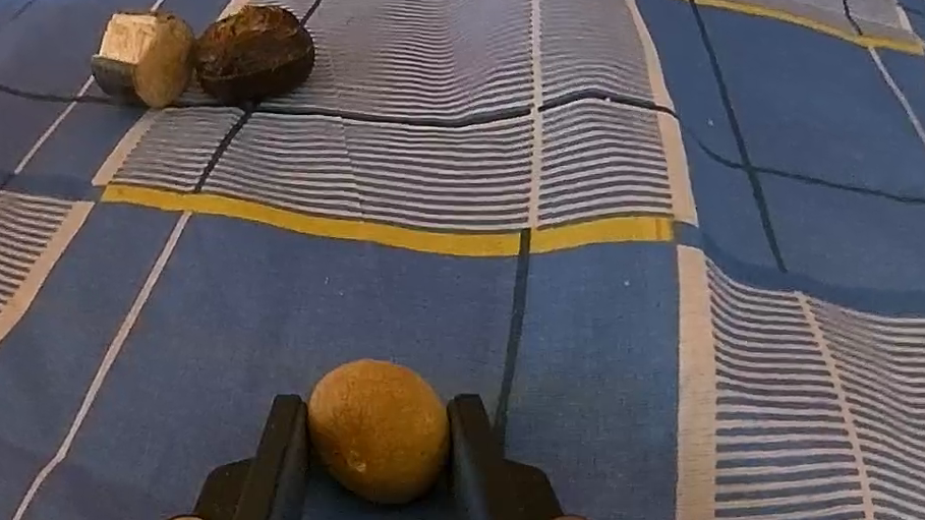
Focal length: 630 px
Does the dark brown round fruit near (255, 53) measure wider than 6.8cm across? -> No
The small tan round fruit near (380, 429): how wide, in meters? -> 0.025m
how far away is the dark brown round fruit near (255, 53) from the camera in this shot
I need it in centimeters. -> 19.6cm
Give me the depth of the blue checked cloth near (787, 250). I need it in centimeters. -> 14.6cm
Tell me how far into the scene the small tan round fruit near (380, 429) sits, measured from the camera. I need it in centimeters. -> 10.6cm
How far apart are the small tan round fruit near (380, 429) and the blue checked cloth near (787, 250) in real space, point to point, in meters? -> 0.124m
